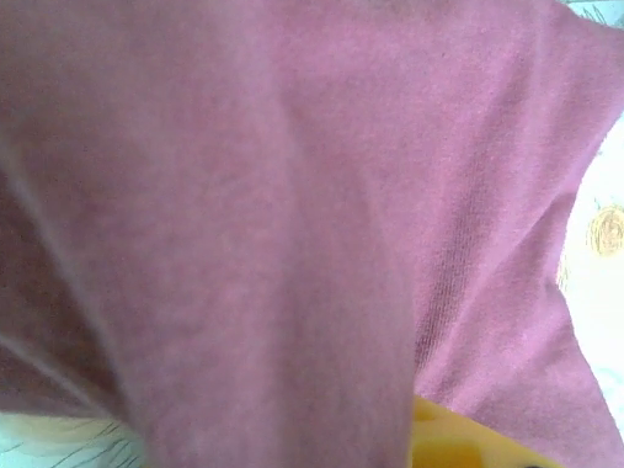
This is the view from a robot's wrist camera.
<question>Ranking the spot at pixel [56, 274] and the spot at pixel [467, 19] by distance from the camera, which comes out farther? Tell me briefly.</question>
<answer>The spot at pixel [467, 19] sits farther back.</answer>
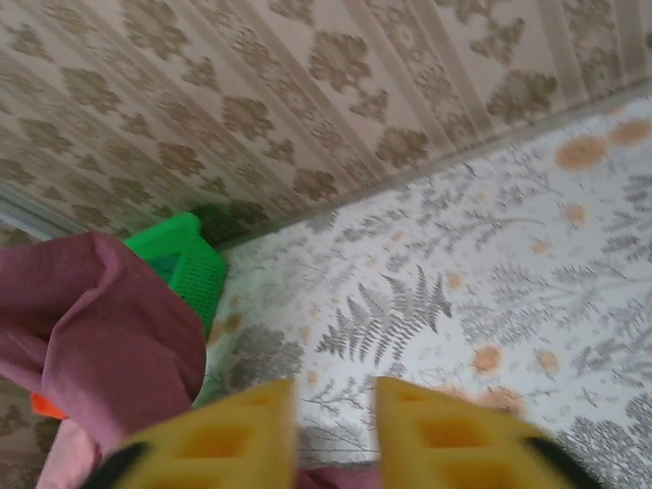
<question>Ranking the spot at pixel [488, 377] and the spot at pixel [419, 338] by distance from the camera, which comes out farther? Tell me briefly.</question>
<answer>The spot at pixel [419, 338] sits farther back.</answer>
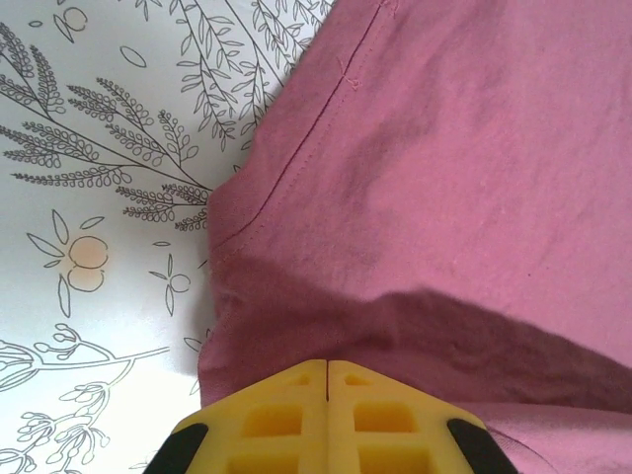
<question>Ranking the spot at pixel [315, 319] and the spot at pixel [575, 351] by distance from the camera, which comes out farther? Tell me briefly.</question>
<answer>The spot at pixel [575, 351] sits farther back.</answer>
